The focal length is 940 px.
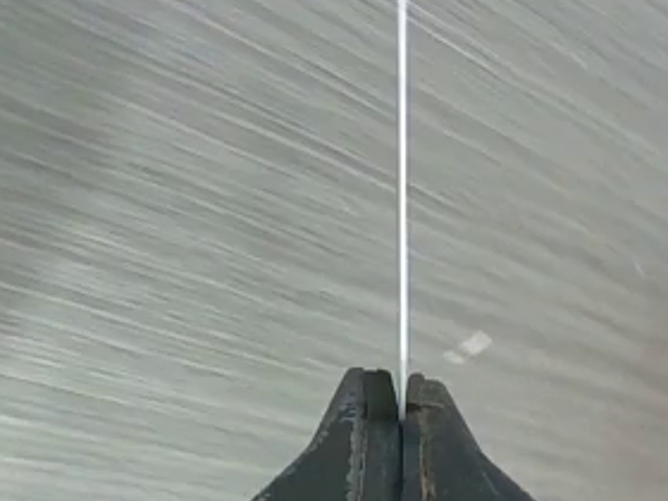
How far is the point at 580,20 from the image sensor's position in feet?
1.381

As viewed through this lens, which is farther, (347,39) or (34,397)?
(347,39)

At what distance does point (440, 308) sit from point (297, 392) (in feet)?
0.234

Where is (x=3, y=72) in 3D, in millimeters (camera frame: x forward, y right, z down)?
(280, -94, -51)

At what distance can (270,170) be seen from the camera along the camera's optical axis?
0.327 m

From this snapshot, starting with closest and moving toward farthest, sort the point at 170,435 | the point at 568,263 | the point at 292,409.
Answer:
the point at 170,435 < the point at 292,409 < the point at 568,263

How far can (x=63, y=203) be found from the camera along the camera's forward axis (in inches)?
11.27

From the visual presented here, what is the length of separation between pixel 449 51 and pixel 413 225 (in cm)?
7.3

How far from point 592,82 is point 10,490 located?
0.972 ft

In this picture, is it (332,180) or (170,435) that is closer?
(170,435)

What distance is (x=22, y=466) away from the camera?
0.901ft

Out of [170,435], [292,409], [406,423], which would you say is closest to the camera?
[406,423]

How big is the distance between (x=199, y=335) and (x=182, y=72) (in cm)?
8.5

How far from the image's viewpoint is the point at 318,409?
33.1 centimetres

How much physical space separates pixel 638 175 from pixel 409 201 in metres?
0.140

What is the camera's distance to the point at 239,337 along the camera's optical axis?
1.035 feet

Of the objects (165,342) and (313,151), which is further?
(313,151)

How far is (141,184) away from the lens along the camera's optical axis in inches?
11.83

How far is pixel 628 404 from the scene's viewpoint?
424 mm

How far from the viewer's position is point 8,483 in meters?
0.272

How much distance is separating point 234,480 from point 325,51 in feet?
0.504

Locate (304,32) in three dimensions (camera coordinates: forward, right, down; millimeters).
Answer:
(338, -10, -77)

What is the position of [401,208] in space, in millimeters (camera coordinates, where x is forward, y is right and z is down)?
(357, 26, -16)
